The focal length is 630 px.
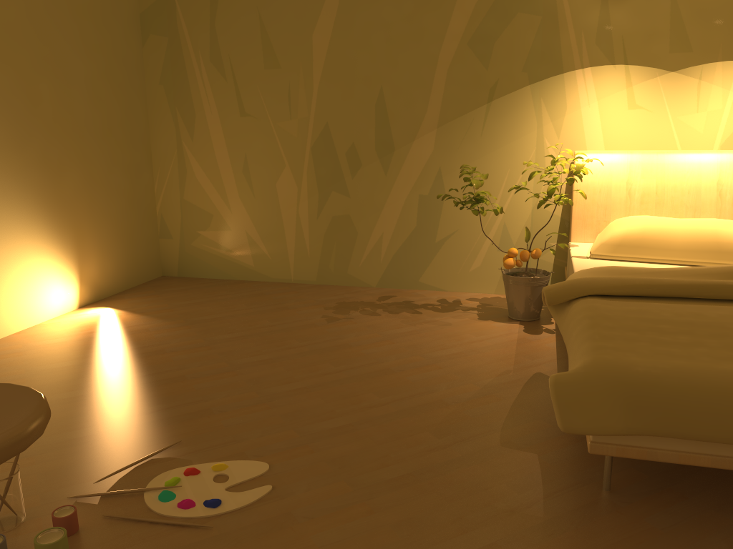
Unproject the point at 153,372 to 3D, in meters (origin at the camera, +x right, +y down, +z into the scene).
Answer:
(-0.93, 0.43, 2.78)

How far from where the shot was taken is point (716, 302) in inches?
87.5

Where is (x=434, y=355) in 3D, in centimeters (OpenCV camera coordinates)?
(31, 38, 295)

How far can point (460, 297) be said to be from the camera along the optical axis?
395cm

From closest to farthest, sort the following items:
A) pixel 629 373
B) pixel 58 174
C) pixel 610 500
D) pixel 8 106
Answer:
1. pixel 629 373
2. pixel 610 500
3. pixel 8 106
4. pixel 58 174

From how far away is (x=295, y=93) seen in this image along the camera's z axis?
4079mm

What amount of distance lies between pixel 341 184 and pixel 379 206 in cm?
30

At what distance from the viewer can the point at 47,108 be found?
3504 millimetres

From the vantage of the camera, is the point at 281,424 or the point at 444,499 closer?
the point at 444,499

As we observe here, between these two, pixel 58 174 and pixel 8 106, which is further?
pixel 58 174

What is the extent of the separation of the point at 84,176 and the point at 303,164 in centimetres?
133

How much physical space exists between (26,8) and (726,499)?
12.4 feet

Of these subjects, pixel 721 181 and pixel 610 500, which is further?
pixel 721 181

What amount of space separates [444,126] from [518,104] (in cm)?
46

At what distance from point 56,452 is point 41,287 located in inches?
67.4

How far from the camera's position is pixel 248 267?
4.44 meters

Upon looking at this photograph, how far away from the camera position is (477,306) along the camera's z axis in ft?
12.3

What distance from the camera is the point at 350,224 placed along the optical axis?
13.7 feet

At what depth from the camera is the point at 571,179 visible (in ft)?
10.6

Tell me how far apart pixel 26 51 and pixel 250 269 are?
1861 mm

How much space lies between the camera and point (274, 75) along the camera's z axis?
409cm

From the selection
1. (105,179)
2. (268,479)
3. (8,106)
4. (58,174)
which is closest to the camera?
(268,479)

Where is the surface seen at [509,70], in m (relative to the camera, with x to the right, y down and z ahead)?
(0.83, -1.19, 3.71)
